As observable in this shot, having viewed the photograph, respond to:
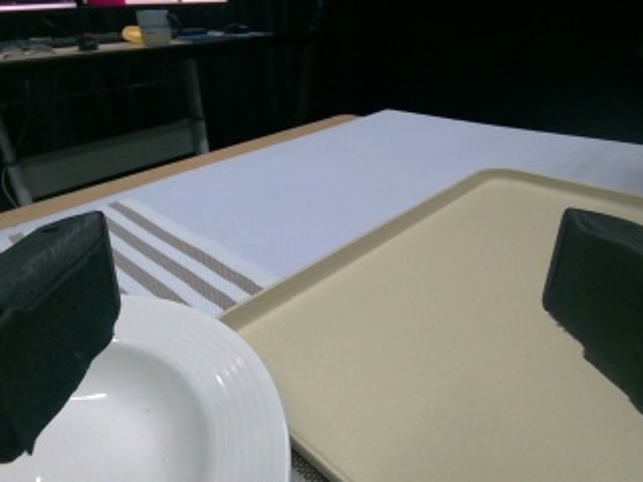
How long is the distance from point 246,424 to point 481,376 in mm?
126

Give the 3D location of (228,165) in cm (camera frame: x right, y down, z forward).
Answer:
(-11.5, -9.3, 53.3)

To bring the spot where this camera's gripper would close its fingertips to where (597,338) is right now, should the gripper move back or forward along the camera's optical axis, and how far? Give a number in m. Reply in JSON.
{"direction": "back", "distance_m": 0.032}

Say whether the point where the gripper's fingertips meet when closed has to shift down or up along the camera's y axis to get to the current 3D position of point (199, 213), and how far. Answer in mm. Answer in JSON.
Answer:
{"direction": "up", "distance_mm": 28}

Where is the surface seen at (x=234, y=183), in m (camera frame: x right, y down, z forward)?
(-0.096, -0.063, 0.476)

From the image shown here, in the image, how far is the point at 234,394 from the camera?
18.0 centimetres

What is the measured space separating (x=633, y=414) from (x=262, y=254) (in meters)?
0.244

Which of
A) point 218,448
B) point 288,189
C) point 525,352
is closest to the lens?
point 218,448

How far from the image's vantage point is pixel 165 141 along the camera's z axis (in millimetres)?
1872

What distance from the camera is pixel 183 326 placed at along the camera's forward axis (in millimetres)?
214

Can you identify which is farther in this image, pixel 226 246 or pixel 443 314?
pixel 226 246

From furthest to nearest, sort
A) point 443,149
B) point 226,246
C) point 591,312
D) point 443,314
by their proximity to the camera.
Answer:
point 443,149, point 226,246, point 443,314, point 591,312

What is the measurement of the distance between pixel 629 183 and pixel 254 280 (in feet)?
1.346

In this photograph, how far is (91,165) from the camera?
167.5 cm

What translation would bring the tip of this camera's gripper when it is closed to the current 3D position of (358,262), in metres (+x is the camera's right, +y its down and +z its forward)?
(0.022, 0.014, 0.213)

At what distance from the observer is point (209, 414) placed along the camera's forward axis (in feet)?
0.577

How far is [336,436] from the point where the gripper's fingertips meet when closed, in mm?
118

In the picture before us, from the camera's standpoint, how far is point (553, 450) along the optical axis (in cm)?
18.9

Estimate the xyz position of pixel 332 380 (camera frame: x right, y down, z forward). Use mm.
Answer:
(5, 71, 223)

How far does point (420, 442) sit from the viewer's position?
19.2 centimetres

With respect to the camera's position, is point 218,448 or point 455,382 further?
point 455,382

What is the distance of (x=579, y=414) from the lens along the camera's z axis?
0.676ft

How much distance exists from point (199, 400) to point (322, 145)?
47.1 centimetres

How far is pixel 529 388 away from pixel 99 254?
0.706ft

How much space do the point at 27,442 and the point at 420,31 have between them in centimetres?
112.9

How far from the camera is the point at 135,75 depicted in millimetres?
1695

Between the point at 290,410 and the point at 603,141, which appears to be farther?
the point at 603,141
